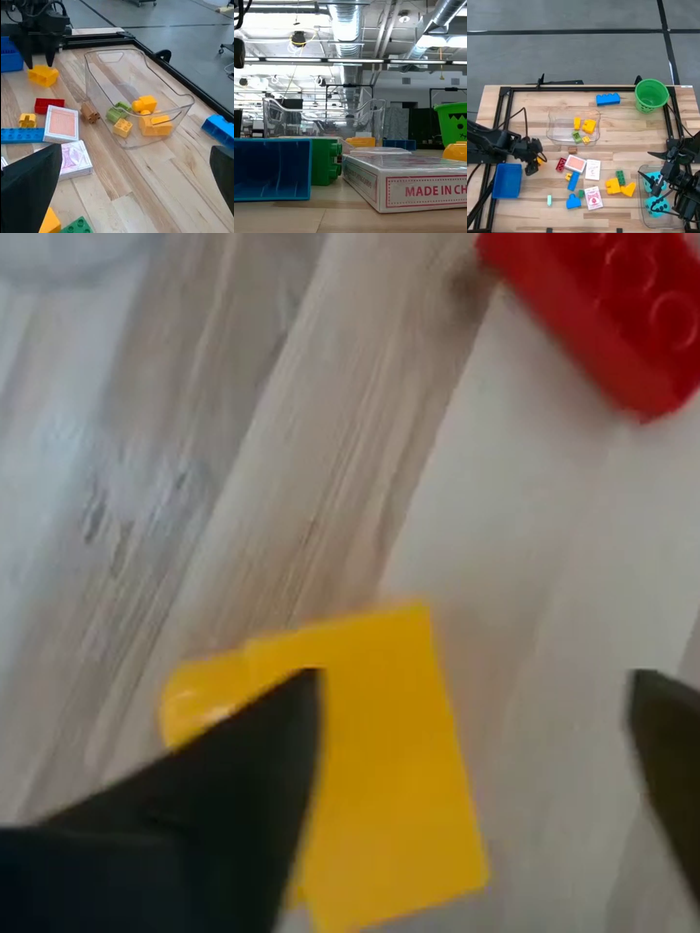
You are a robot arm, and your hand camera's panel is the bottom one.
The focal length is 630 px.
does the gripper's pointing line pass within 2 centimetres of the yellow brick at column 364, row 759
No.
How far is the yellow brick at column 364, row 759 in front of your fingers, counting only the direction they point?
1.1 centimetres.
